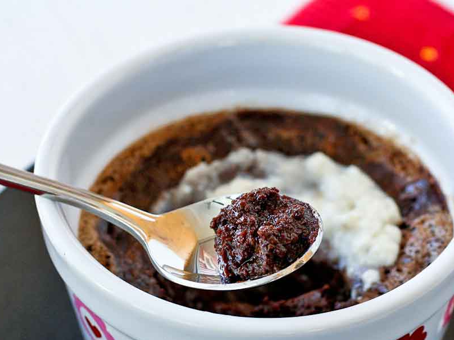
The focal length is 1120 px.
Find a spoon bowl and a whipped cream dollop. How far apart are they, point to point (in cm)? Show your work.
Spoon bowl: at (204, 250), depth: about 21.5 cm
Whipped cream dollop: at (318, 187), depth: about 24.8 cm
Difference in the image plane: about 2.7 cm
Depth difference = 24.8 - 21.5 = 3.3 cm
Total distance = sqrt(difference in the image plane^2 + depth difference^2) = sqrt(2.7^2 + 3.3^2) = 4.3 cm
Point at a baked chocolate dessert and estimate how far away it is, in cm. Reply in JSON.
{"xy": [335, 183], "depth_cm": 24.5}
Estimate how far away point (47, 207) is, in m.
0.207
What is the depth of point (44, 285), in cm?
24.7
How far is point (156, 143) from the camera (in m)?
0.256
